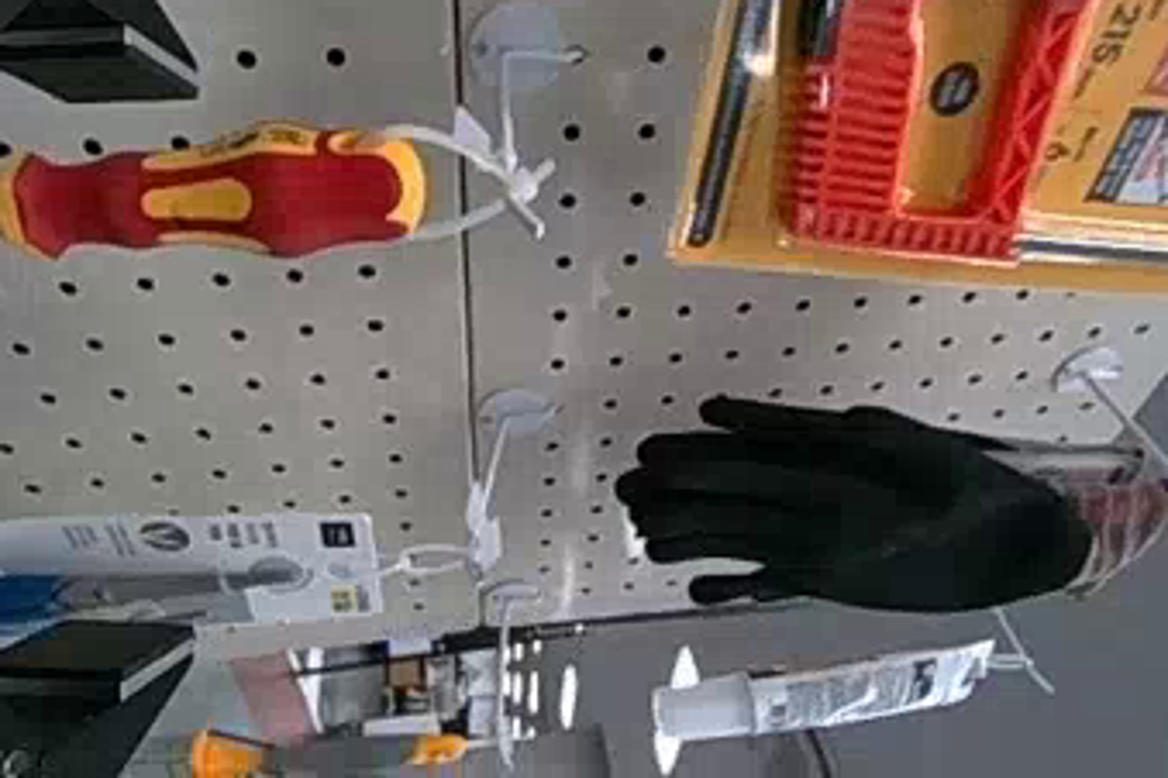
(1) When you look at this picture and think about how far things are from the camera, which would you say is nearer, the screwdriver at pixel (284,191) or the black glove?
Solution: The screwdriver
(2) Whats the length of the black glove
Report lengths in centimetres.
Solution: 19.0cm
